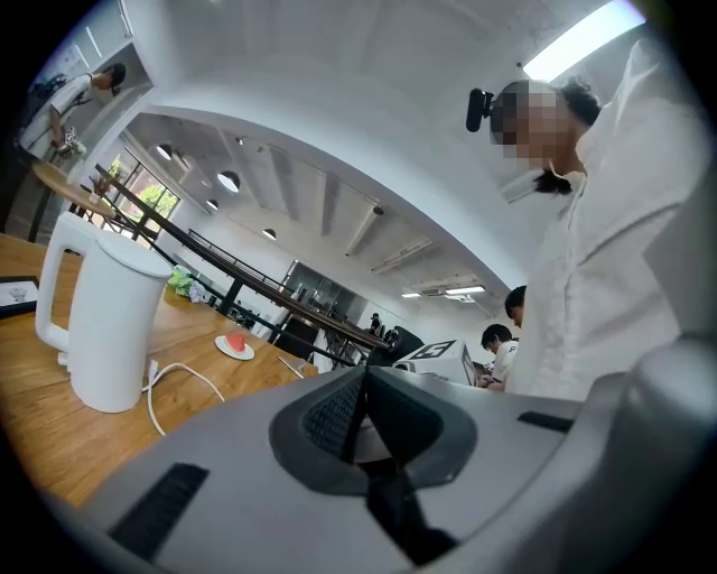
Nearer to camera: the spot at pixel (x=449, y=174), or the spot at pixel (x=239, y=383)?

The spot at pixel (x=239, y=383)

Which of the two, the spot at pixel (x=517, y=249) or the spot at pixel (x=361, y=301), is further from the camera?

The spot at pixel (x=361, y=301)

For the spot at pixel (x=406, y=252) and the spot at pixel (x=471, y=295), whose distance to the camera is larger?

The spot at pixel (x=406, y=252)

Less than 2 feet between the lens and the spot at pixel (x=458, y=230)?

No

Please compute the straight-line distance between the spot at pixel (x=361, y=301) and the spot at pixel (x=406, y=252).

9.2 feet

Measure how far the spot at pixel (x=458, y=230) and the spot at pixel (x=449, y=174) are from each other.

2.3 feet

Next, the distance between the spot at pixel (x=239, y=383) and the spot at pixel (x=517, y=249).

9.4 feet

